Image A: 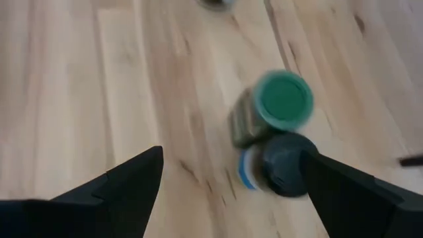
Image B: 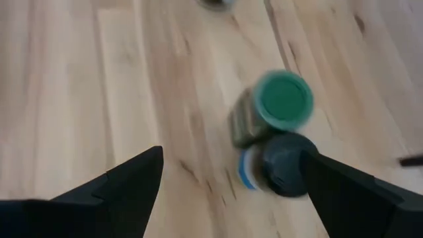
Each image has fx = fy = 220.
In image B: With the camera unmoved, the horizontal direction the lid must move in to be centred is left.
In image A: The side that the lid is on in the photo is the right.
